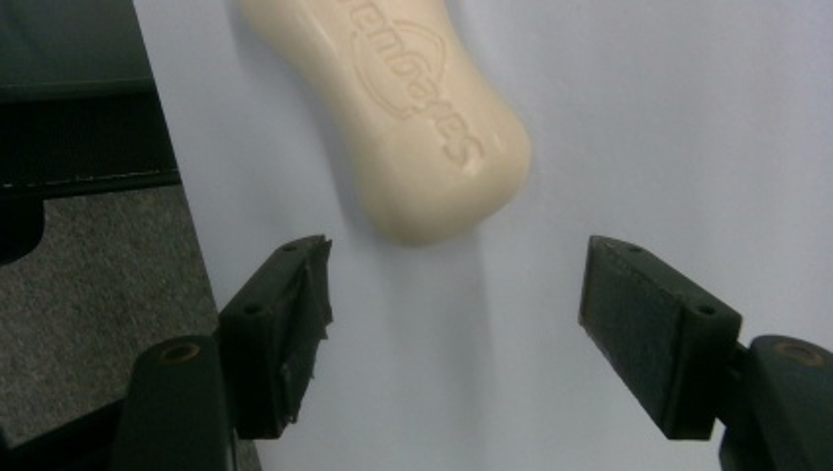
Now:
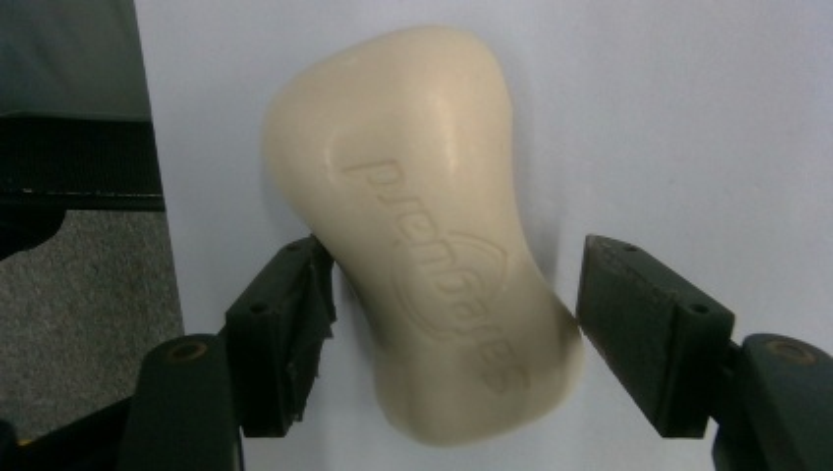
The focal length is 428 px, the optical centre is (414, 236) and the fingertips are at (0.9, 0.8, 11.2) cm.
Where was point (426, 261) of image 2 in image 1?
[380, 49]
